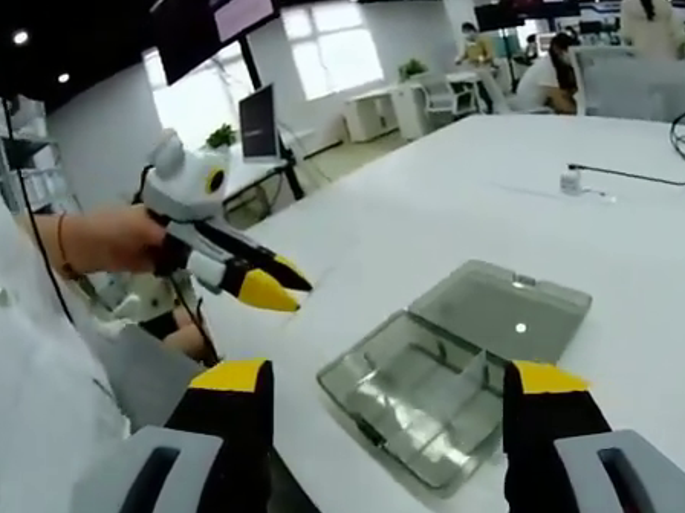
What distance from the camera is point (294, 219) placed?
0.82 meters

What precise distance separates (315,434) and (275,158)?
0.81 meters

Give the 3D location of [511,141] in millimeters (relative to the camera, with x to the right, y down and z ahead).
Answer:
(474, -323, 783)

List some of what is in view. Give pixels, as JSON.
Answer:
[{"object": "clear grey plastic box", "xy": [412, 399]}]

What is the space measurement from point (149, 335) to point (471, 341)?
349 millimetres

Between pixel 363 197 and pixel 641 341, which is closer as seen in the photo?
pixel 641 341

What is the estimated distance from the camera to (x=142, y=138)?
3969 millimetres

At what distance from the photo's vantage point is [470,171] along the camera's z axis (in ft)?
2.28

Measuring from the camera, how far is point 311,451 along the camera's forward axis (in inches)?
10.78

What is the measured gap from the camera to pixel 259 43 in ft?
13.90

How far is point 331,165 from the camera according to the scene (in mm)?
4350

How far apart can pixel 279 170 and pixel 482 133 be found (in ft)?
2.17

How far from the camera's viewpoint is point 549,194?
487 mm

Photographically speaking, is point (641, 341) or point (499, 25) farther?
point (499, 25)

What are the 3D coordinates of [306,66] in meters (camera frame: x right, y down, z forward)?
(-0.692, -3.105, 4.675)

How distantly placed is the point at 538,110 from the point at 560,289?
1.93 meters

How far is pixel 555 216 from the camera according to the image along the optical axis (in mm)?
431

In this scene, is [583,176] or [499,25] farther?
[499,25]
